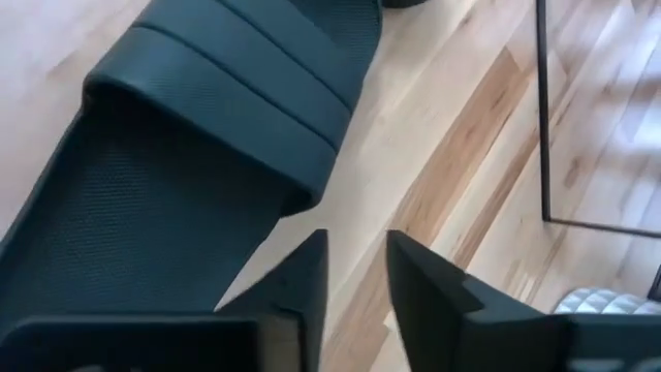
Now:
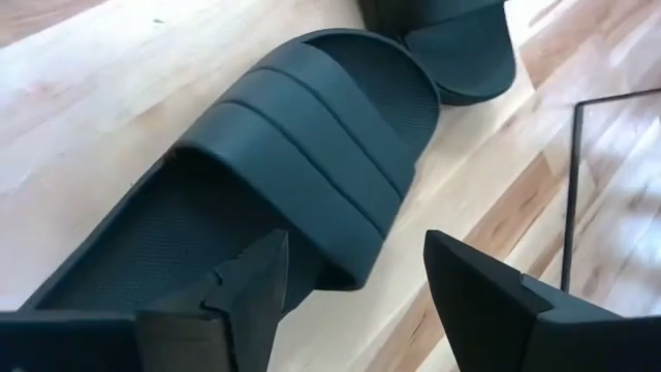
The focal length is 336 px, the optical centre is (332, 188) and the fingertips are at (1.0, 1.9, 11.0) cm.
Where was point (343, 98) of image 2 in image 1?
[263, 8]
